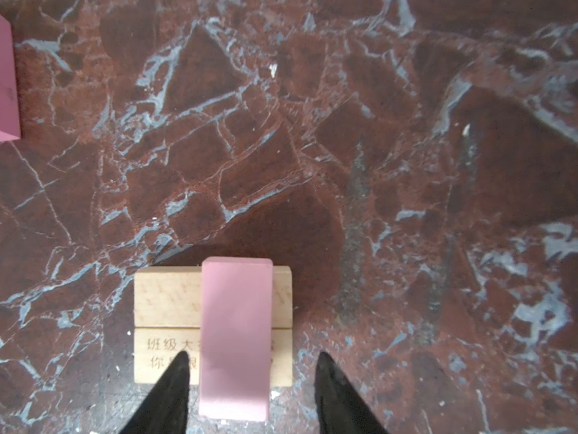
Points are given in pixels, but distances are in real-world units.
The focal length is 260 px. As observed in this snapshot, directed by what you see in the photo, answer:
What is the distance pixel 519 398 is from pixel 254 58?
0.692 feet

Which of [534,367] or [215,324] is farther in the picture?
[534,367]

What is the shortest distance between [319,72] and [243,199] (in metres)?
0.074

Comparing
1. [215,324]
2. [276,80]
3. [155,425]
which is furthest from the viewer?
[276,80]

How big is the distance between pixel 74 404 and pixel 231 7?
0.217 meters

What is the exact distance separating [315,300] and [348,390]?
6.1cm

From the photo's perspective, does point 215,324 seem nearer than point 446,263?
Yes

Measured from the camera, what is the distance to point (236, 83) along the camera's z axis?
0.134 m

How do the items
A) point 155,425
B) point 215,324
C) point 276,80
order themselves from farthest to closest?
point 276,80 → point 215,324 → point 155,425

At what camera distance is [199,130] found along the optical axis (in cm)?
13.1

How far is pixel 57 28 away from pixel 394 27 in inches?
7.12

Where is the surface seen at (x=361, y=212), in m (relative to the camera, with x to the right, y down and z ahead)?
(0.036, -0.002, 0.140)

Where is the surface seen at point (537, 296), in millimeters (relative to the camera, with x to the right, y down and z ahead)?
(122, 37, 150)

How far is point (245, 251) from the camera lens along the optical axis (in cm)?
13.4

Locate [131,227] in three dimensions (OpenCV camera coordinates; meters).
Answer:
(-0.085, 0.005, 0.127)

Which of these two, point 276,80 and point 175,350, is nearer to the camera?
point 175,350

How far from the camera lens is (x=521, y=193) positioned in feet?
0.491

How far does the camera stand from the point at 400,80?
5.65 inches

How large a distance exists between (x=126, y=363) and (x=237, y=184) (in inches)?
4.22

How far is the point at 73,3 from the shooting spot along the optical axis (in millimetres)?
124

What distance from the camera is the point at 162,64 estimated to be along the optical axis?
0.424ft

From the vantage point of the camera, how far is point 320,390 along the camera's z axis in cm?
8.9

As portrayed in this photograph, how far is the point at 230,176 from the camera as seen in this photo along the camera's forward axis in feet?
0.437
